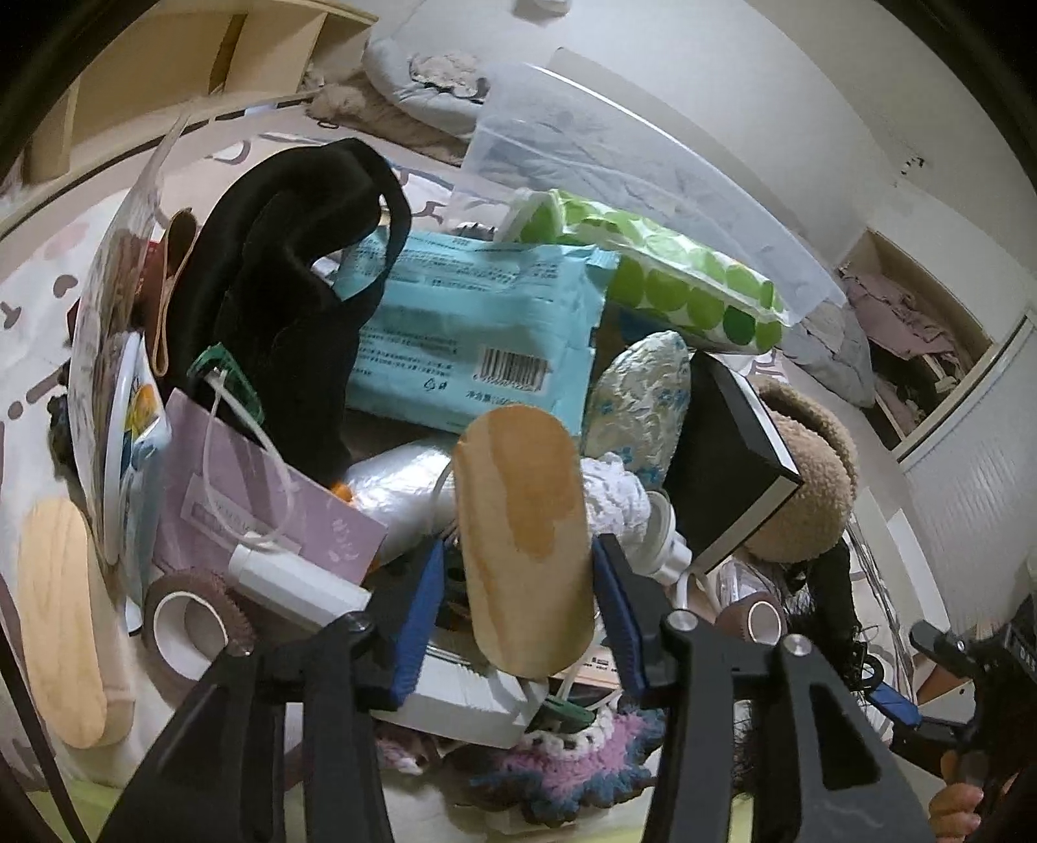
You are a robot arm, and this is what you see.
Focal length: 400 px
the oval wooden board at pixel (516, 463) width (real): 3.5 cm
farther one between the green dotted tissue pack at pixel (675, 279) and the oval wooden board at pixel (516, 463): the green dotted tissue pack
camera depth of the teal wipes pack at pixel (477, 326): 15.3 cm
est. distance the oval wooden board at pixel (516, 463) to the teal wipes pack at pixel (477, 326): 6.9 cm
